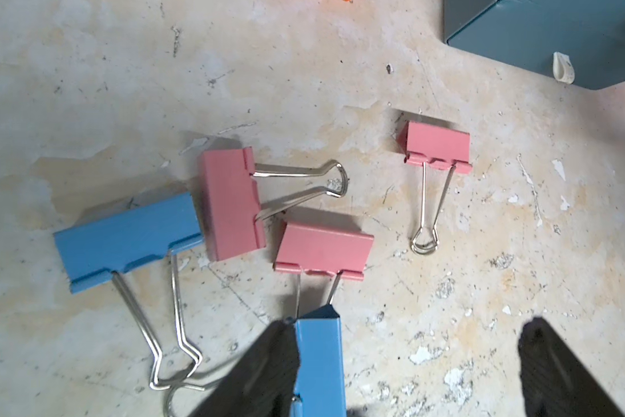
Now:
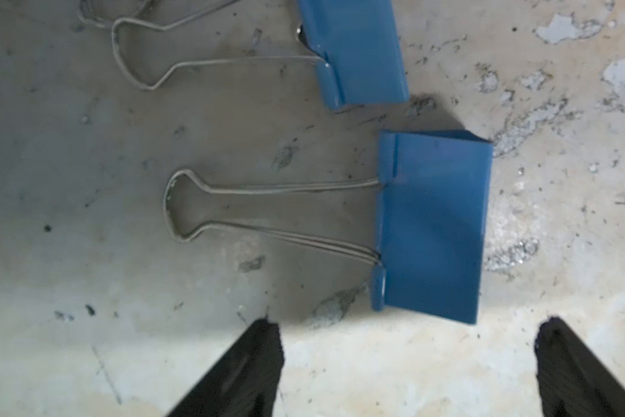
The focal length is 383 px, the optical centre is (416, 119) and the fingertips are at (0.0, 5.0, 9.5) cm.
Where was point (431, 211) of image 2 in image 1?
out of view
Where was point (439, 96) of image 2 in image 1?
[357, 407]
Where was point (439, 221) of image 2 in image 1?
out of view
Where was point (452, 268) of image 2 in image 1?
out of view
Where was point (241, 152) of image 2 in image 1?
out of view
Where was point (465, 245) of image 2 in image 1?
out of view
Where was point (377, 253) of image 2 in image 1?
out of view
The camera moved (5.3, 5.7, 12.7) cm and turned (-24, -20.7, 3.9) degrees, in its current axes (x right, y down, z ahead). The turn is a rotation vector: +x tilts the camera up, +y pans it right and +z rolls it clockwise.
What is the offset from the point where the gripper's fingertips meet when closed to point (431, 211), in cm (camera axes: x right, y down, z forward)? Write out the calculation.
In image 1: out of view, so can't triangulate
Estimated depth ≈ 11.1 cm
Right of the camera ≈ 0.4 cm
Down from the camera ≈ 2.5 cm
From the fingertips = (right, down, depth) - fingertips = (0.4, 2.5, 11.1) - (0.0, 5.0, 9.5) = (0.4, -2.5, 1.6) cm
Would closing now pinch that exact spot? no
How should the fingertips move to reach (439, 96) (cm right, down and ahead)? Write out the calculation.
In image 1: (357, 407)
Lens distortion: small, but non-square pixels can throw off triangulation
Estimated depth ≈ 12.7 cm
Right of the camera = (x - centre x) * depth / focal length = (439 - 416) * 12.7 / 383 = 0.8 cm
Down from the camera = (y - centre y) * depth / focal length = (96 - 119) * 12.7 / 383 = -0.8 cm
From the fingertips = (right, down, depth) - fingertips = (0.8, -0.8, 12.7) - (0.0, 5.0, 9.5) = (0.8, -5.8, 3.2) cm
Would closing now pinch that exact spot? no
